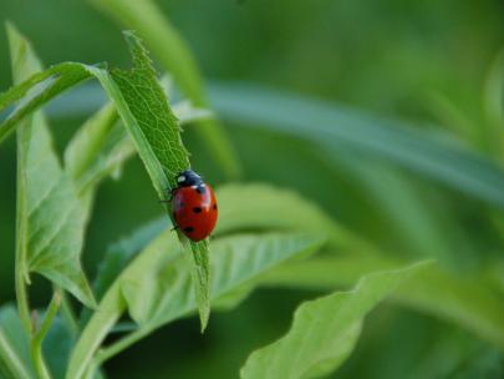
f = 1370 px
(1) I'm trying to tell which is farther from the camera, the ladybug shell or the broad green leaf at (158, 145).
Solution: ladybug shell
